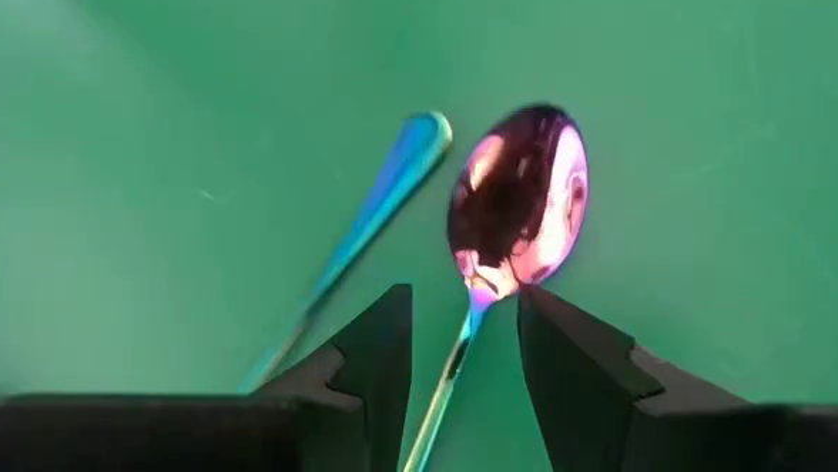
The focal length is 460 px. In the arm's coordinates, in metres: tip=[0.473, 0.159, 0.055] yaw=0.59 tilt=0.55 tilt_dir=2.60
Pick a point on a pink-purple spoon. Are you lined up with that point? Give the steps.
Pink-purple spoon: pixel (519, 203)
Spot straight below the gripper: (479, 293)
Offset right in the picture ≈ 0.012 m
Offset up in the picture ≈ 0.025 m
Picture right, in the arm's axes = (cos(yaw), sin(yaw)) = (cos(0.59), sin(0.59)) = (0.831, 0.556)
Picture up, in the arm's axes = (-sin(yaw), cos(yaw)) = (-0.556, 0.831)
Move = offset right * picture right + offset up * picture up = 0.012 * (0.831, 0.556) + 0.025 * (-0.556, 0.831) = (-0.004, 0.027) m
Target = tip + move = (0.473, 0.159) + (-0.004, 0.027) = (0.469, 0.186) m
Length of the move = sqrt((-0.004)^2 + 0.027^2) = 0.027 m
Lined up (within 0.02 m)? 0.027 >= 0.02, so no
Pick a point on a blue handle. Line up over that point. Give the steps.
Blue handle: pixel (375, 208)
Spot straight below the gripper: (479, 293)
Offset right in the picture ≈ -0.039 m
Offset up in the picture ≈ 0.028 m
Picture right, in the arm's axes = (cos(yaw), sin(yaw)) = (cos(0.59), sin(0.59)) = (0.831, 0.556)
Picture up, in the arm's axes = (-sin(yaw), cos(yaw)) = (-0.556, 0.831)
Move = offset right * picture right + offset up * picture up = -0.039 * (0.831, 0.556) + 0.028 * (-0.556, 0.831) = (-0.048, 0.002) m
Target = tip + move = (0.473, 0.159) + (-0.048, 0.002) = (0.425, 0.161) m
Length of the move = sqrt((-0.048)^2 + 0.002^2) = 0.048 m
Lined up already (within 0.02 m)? 0.048 >= 0.02, so no
